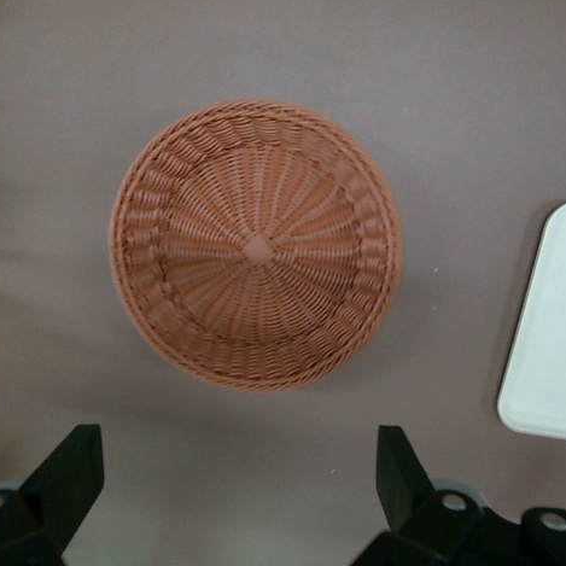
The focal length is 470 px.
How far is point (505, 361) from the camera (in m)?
0.531
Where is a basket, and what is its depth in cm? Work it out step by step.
Position in the image: (255, 237)
Edges: (110, 245), (401, 245)
Size in the image = 401 - 110 = 291 px
Real size: about 29.0 cm
Depth = focal length * real size / size in the image = 470 * 29.0 / 291 = 46.8 cm
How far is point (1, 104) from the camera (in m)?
0.509
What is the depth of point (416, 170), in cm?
49.3
